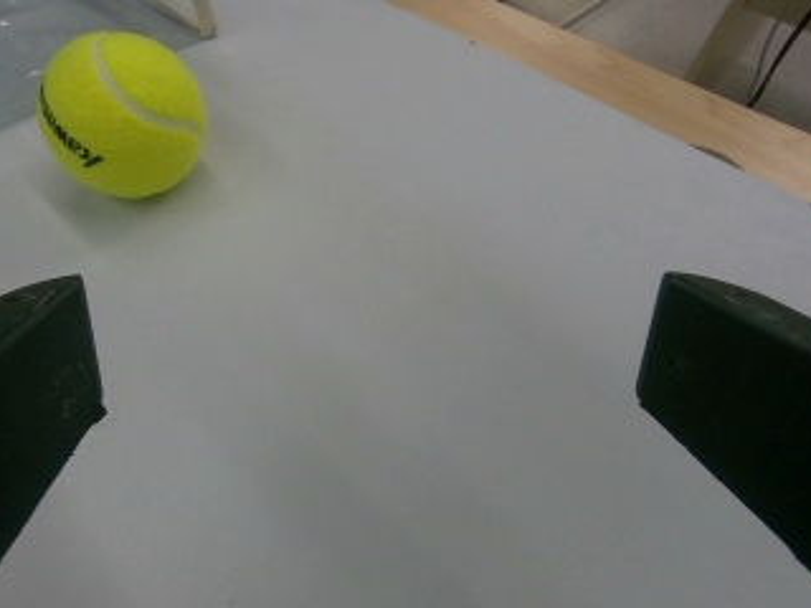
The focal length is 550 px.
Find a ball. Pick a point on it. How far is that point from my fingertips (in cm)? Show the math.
Where the fingertips would meet: pixel (372, 335), depth: about 11.2 cm
Ball: pixel (122, 115), depth: about 20.5 cm
Ahead = object depth - fingertip depth = 20.5 - 11.2 = 9.3 cm
Right of the fingertips: about -8.5 cm
Down from the fingertips: about -7.7 cm
Straight-line distance = sqrt(ahead^2 + right^2 + down^2) = sqrt(9.3^2 + (-8.5)^2 + (-7.7)^2) = 14.8 cm
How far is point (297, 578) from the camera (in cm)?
16.1
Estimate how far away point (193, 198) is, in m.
0.253
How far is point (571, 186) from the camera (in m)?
0.266
